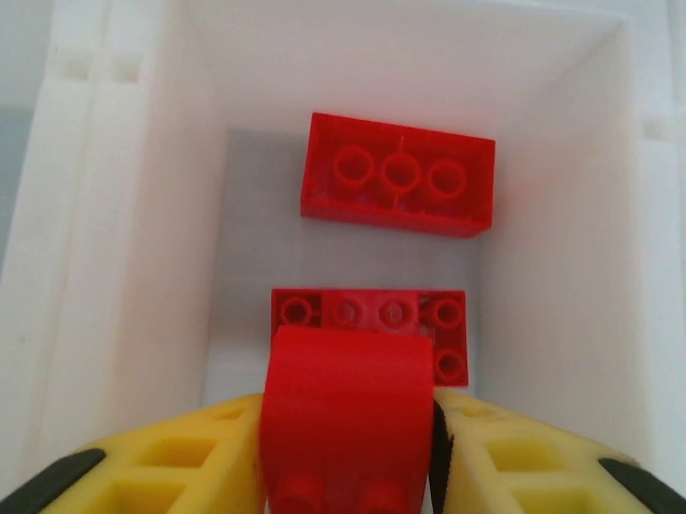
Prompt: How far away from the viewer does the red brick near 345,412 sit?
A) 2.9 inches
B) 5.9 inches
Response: A

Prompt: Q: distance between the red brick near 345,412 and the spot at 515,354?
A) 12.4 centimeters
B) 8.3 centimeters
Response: B

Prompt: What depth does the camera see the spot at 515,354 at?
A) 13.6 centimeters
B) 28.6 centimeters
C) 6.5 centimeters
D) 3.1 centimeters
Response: A

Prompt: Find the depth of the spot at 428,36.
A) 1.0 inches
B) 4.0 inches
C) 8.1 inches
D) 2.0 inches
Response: B

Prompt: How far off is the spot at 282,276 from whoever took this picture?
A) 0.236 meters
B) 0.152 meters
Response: B

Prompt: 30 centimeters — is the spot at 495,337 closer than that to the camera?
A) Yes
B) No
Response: A

